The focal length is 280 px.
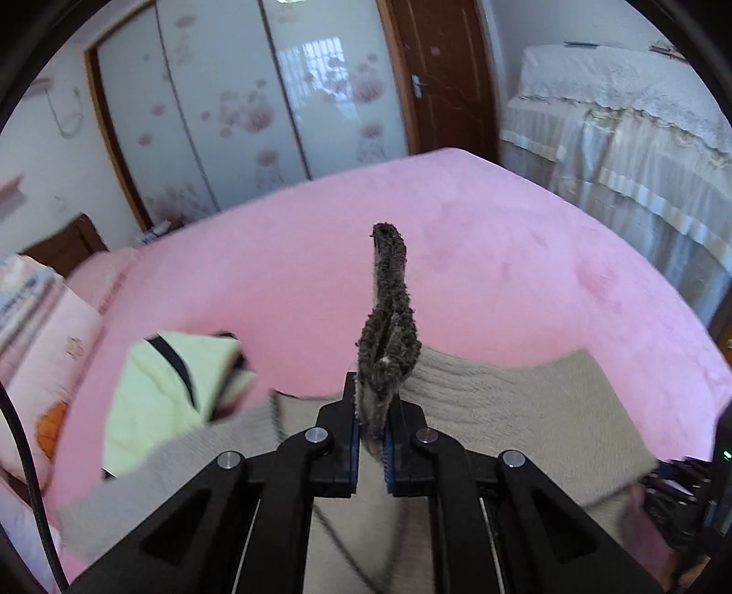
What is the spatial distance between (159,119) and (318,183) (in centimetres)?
147.0

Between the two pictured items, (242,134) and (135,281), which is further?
(242,134)

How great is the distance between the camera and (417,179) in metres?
0.870

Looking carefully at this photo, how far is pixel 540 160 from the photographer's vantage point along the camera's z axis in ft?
3.676

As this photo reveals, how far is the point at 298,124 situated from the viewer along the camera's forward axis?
4.854 ft

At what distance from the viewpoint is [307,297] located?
50.1 cm

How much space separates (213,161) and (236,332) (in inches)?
66.69

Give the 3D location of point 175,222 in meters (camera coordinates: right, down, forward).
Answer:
(-1.345, -0.627, 1.602)

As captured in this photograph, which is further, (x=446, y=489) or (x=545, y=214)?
(x=545, y=214)

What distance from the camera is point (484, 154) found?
2.312 meters

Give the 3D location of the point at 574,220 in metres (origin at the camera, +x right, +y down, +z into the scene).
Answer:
(0.486, -0.209, 0.495)

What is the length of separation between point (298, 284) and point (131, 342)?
49.5 centimetres

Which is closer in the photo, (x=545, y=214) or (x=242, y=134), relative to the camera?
(x=545, y=214)

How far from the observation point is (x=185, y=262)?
82.2 cm

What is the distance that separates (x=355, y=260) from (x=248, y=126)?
1.569 meters

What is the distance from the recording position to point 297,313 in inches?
18.57

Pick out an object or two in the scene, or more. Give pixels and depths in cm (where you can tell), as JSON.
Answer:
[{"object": "door", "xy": [444, 78], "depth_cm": 179.6}, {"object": "pale green folded garment", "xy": [169, 393], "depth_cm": 33.1}, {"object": "grey knitted cardigan", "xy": [517, 411], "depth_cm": 24.8}, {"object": "dark-edged sleeve cuff", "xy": [389, 320]}, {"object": "pink bed", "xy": [320, 256], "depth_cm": 60.0}, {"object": "wardrobe", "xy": [238, 105], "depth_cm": 131.0}]

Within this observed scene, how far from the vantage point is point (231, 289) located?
23.30 inches
